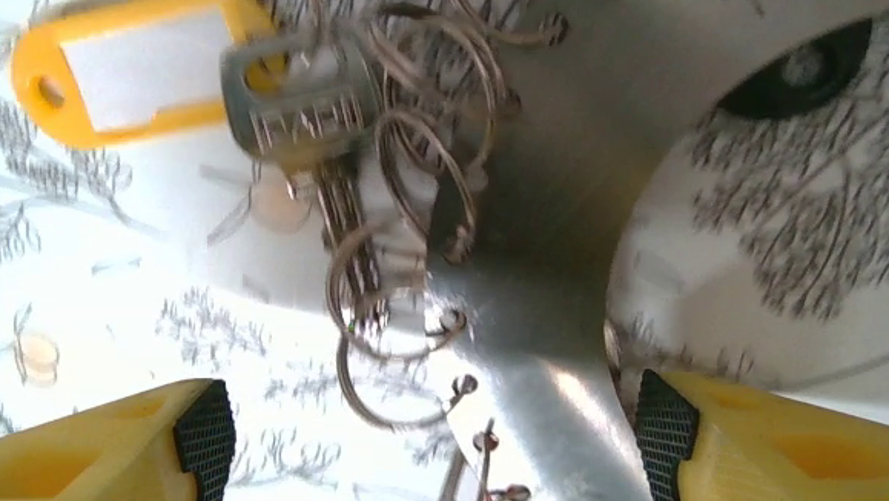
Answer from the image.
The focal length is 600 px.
1. From the camera's view, compared with the yellow plastic tag near column 131, row 76, is the small grey metal key near column 300, row 114 right or left?
Options: left | right
right
2. Suppose the gripper extends 1.9 cm forward. Do the fingertips end up short of the point level with the yellow plastic tag near column 131, row 76?
Options: Yes | No
Yes
3. Would going 3 cm forward leave the gripper's fingertips short of the small grey metal key near column 300, row 114?
Options: No | Yes
No
4. So the gripper's too far from the small grey metal key near column 300, row 114 — which way should it move in the image, up or down?
Options: down | up
up
